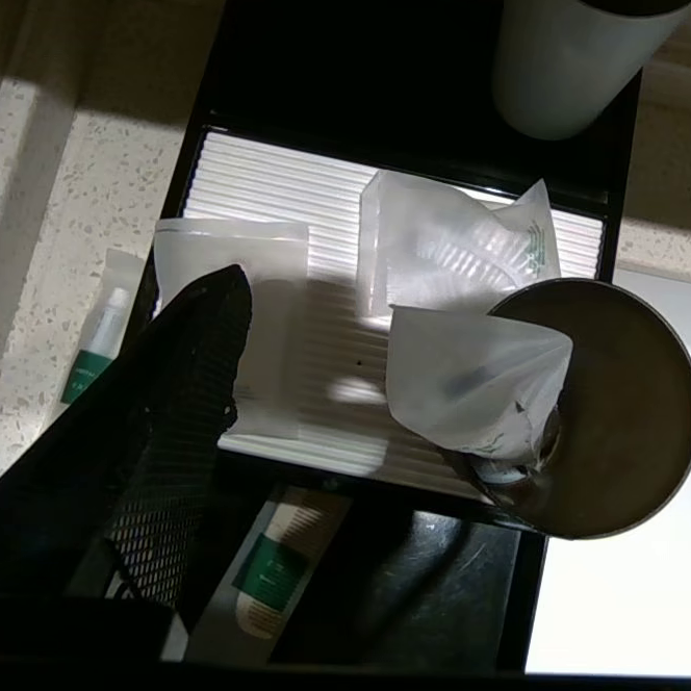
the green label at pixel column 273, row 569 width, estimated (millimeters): 28
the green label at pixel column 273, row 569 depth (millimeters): 333
